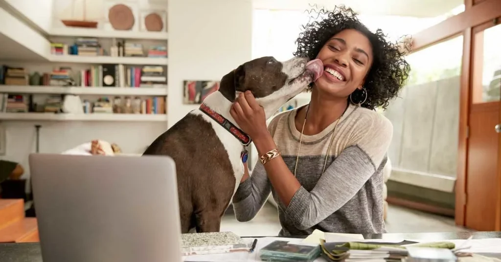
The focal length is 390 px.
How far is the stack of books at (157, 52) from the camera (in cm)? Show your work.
Opposite edges: (147, 51), (167, 51)
True size ≈ 30.0 cm
Size in the image = 167 - 147 = 20 px
Depth = focal length · true size / size in the image = 390 · 30.0 / 20 = 585.0 cm
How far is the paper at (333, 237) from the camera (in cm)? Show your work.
Opposite edges: (303, 240), (363, 237)
True size ≈ 16.4 cm
Size in the image = √((363 - 303)² + (240 - 237)²) = 60 px
Depth = focal length · true size / size in the image = 390 · 16.4 / 60 = 106.6 cm
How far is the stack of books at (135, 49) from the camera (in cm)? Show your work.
Opposite edges: (123, 49), (143, 49)
True size ≈ 29.5 cm
Size in the image = 143 - 123 = 20 px
Depth = focal length · true size / size in the image = 390 · 29.5 / 20 = 575.2 cm
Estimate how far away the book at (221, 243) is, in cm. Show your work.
Opposite edges: (181, 246), (251, 241)
True size ≈ 16.9 cm
Size in the image = √((251 - 181)² + (246 - 241)²) = 70 px
Depth = focal length · true size / size in the image = 390 · 16.9 / 70 = 94.2 cm
